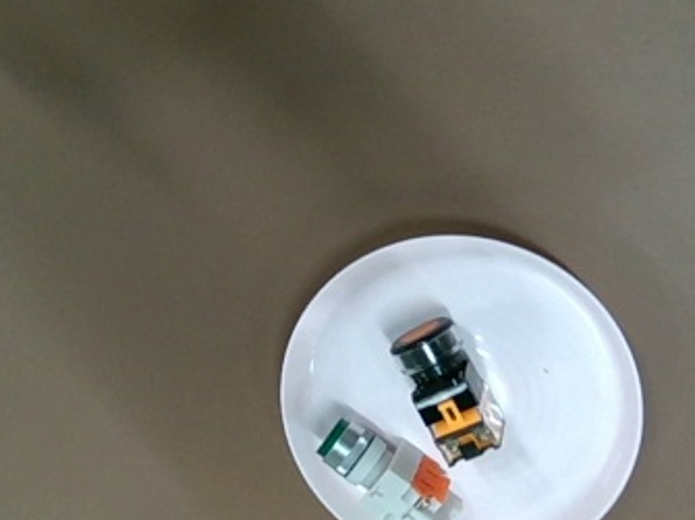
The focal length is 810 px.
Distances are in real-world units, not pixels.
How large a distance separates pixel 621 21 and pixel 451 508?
0.832 feet

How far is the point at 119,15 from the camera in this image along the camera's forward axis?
418 millimetres

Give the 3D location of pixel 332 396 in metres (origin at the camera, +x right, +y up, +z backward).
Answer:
(-0.007, -0.072, -0.421)

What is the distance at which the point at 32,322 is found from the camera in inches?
18.54

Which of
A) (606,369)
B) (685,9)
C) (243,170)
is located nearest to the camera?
(685,9)

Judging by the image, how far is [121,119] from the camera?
430 mm

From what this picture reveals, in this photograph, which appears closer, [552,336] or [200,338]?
[552,336]

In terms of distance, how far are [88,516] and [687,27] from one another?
16.80 inches

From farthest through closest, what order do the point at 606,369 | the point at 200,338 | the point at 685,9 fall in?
the point at 200,338 → the point at 606,369 → the point at 685,9

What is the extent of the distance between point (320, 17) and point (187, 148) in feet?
0.312

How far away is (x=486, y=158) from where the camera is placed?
0.384m

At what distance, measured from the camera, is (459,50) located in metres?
0.378

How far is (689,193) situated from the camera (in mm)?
363

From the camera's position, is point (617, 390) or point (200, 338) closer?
point (617, 390)

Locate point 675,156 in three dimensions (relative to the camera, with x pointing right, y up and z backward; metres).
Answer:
(0.150, 0.048, -0.361)

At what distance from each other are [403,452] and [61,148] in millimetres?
241

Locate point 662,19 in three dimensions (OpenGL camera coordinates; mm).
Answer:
(139, 106, -352)

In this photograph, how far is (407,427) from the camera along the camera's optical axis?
1.361 feet

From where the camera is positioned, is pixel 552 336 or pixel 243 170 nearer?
pixel 552 336

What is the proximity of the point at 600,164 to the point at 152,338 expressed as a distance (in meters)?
0.256

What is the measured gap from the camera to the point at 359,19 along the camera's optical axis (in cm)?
38.7

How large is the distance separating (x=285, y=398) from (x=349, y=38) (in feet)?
0.599

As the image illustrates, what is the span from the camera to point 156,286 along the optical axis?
0.445m
